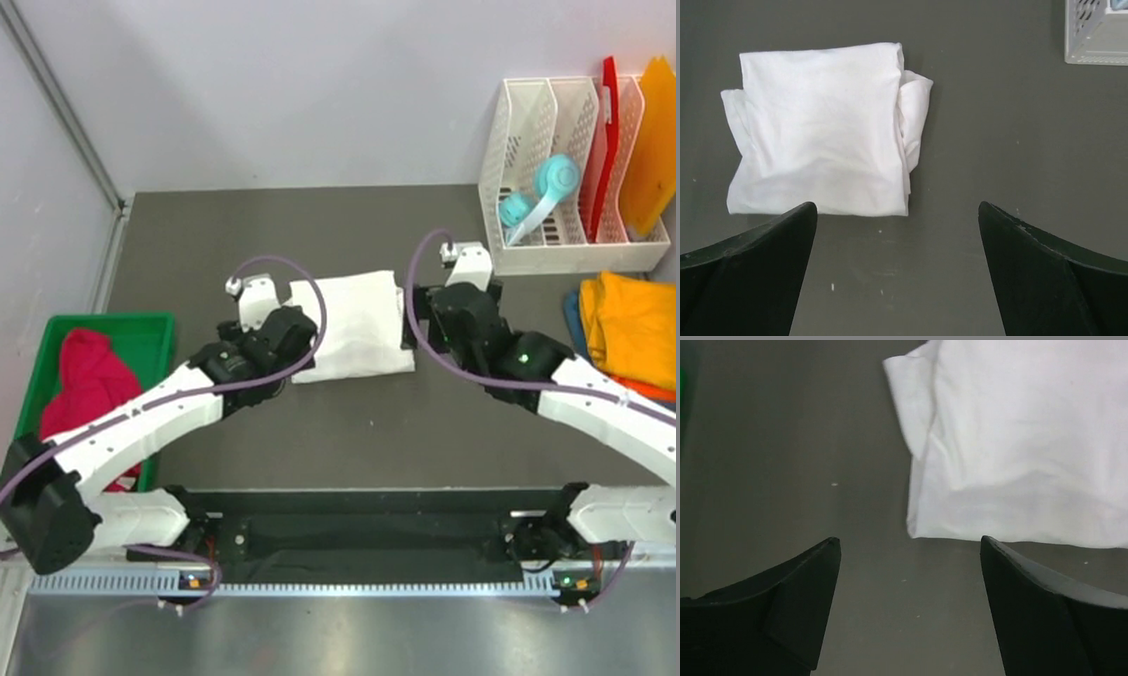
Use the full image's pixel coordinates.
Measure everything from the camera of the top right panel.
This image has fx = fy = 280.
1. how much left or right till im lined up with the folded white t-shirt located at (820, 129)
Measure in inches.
left: 4.1 inches
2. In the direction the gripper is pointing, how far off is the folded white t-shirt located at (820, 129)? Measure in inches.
7.4 inches
